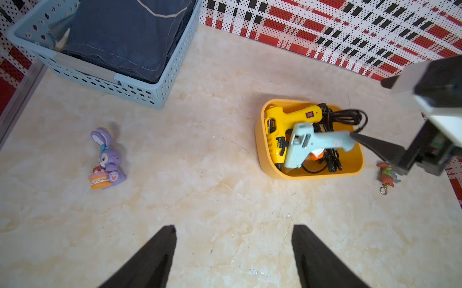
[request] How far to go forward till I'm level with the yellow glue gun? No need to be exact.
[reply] 239 mm
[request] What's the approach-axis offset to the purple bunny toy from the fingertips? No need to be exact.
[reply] 153 mm
